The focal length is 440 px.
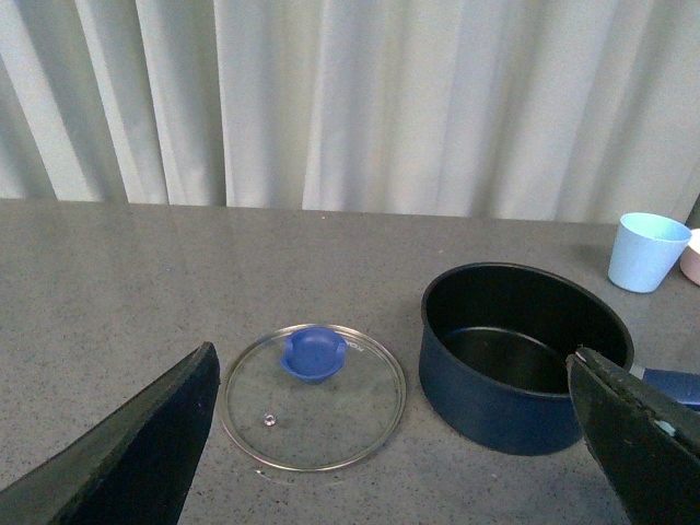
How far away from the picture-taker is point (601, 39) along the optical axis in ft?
1.879

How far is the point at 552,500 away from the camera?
0.320 metres

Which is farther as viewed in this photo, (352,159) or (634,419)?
(352,159)

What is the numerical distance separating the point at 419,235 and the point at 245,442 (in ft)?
1.384

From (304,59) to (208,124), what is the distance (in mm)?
181

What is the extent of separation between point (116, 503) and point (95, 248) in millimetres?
655

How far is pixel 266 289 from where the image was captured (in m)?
0.541

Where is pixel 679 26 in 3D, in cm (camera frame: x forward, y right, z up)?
(57.0, 43.4, 31.8)

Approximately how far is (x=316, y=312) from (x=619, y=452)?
43.0 centimetres

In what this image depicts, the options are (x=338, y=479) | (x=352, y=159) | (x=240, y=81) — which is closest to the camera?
(x=338, y=479)

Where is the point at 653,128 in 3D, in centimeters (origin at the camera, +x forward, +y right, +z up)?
(63.9, 45.0, 20.8)

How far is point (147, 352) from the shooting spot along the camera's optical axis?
1.452 ft

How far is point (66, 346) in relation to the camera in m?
0.449

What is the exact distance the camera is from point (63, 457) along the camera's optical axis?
0.065 m

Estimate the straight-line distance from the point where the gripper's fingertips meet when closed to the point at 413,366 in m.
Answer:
0.346

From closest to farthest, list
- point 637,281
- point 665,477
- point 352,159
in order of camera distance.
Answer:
point 665,477 < point 637,281 < point 352,159

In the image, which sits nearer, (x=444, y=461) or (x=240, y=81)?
(x=444, y=461)

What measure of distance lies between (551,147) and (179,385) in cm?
69.5

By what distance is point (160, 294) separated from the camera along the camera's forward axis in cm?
52.9

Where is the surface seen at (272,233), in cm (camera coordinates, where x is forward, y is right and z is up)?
(67.7, -11.8, 5.5)

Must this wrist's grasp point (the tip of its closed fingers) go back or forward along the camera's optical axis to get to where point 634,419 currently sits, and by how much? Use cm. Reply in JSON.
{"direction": "back", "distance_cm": 2.3}

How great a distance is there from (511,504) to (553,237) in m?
0.466

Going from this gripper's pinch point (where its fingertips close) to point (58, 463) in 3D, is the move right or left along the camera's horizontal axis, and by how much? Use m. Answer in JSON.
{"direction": "left", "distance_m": 0.052}

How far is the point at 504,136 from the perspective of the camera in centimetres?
67.5

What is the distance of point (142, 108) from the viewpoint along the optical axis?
65.6 cm

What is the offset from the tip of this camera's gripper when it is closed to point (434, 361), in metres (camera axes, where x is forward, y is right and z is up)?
(0.257, 0.061, -0.055)

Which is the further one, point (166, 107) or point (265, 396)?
point (166, 107)
